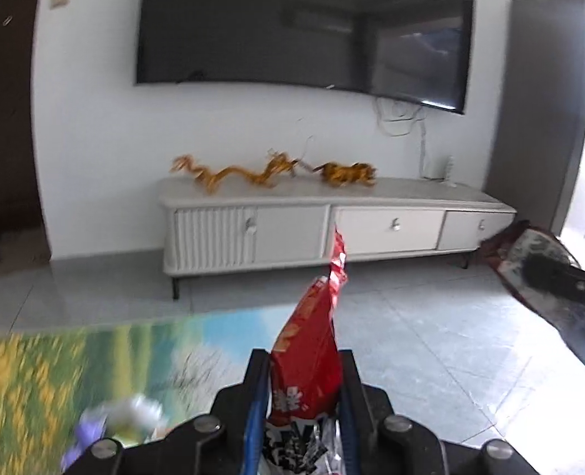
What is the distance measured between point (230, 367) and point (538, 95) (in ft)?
6.756

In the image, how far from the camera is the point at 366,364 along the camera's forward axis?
3.472ft

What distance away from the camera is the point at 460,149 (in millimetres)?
1776

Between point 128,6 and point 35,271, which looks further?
point 35,271

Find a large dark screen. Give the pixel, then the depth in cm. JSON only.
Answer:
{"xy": [302, 12], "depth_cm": 117.5}

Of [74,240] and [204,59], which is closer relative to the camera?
[204,59]

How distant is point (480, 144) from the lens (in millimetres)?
1805

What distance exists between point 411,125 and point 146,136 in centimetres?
126.0

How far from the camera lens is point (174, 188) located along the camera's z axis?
1.257 metres

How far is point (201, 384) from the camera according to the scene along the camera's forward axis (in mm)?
379

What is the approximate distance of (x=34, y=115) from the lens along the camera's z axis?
3.533ft

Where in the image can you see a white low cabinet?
(335, 223)

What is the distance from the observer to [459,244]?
5.370 ft

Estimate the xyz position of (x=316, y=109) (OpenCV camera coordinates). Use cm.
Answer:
(10.2, -57.0, 143.7)

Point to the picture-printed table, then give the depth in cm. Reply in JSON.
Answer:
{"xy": [30, 395], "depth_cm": 30.6}

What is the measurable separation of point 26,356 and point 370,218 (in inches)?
51.03

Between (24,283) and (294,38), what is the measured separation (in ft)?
5.402

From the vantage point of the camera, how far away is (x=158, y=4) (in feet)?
3.264

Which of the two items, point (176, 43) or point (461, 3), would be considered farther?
point (461, 3)

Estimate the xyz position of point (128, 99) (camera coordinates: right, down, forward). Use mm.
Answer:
(-658, -568, 1181)
